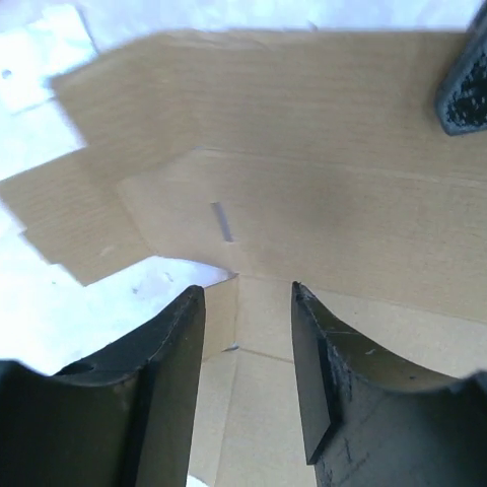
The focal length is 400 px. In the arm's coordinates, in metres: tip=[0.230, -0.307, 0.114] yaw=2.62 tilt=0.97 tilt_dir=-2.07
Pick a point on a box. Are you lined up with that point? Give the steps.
Box: at (277, 157)
Spot straight below the gripper: (253, 291)
Gap right in the image ≈ 0.012 m
Gap up in the image ≈ 0.052 m
Image right, in the arm's axes = (cos(yaw), sin(yaw)) = (cos(2.62), sin(2.62)) = (-0.867, 0.498)
Image up, in the arm's axes = (-sin(yaw), cos(yaw)) = (-0.498, -0.867)
Move = gap right × image right + gap up × image up = 0.012 × (-0.867, 0.498) + 0.052 × (-0.498, -0.867) = (-0.036, -0.039) m
New position = tip + move = (0.230, -0.307) + (-0.036, -0.039) = (0.194, -0.346) m
Length of the move = √((-0.036)² + (-0.039)²) = 0.053 m
Lined up (within 0.02 m)? 0.053 ≥ 0.02, so no
